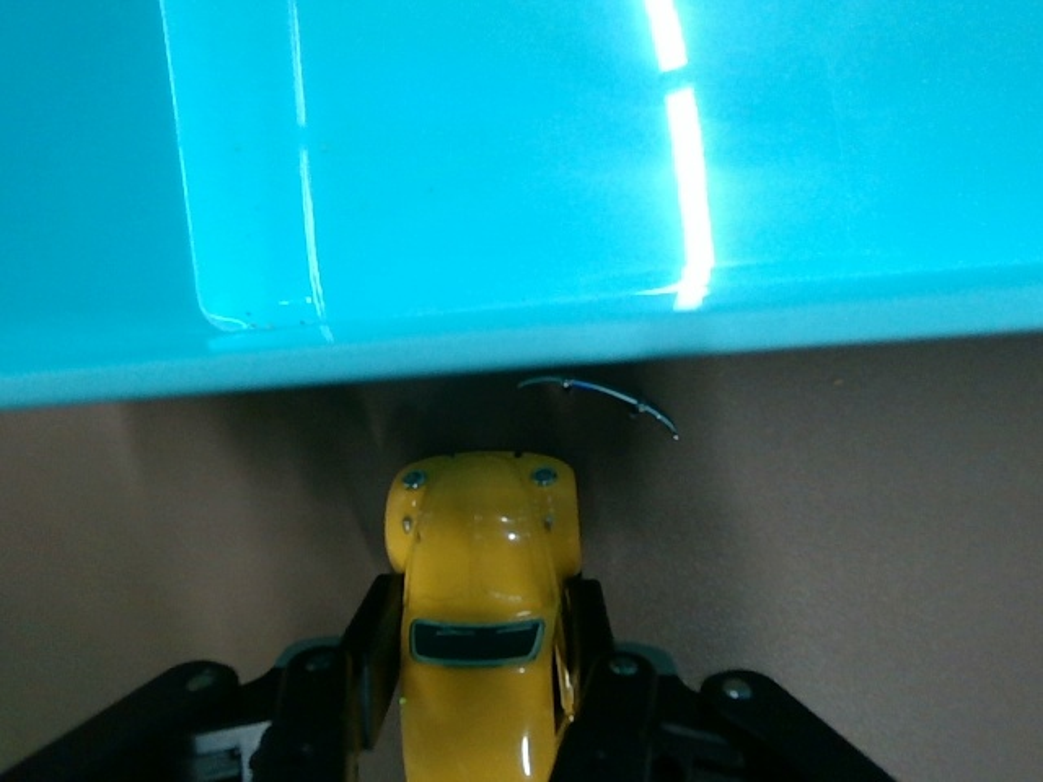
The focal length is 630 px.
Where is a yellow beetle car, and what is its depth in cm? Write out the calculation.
Position in the image: (479, 525)
Edge pixels: (403, 616), (561, 616)
Size in the image = 561 − 403 = 158 px
Physical size ≈ 3.6 cm
Depth = focal length × physical size / size in the image = 630 × 3.6 / 158 = 14.4 cm
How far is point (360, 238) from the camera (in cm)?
17.1
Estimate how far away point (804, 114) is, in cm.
15.8
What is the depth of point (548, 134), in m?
0.17
